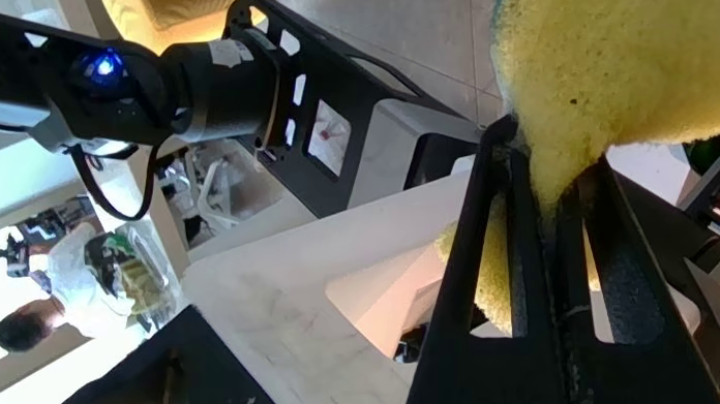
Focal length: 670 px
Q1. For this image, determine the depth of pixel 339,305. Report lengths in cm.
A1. around 31.8 centimetres

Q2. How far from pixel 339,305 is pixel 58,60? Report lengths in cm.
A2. around 30.6 centimetres

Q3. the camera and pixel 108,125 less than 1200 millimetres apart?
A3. yep

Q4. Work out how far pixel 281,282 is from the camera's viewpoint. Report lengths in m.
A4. around 0.320 metres

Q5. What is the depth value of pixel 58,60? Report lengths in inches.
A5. around 19.7 inches

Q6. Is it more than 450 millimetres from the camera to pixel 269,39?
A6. yep

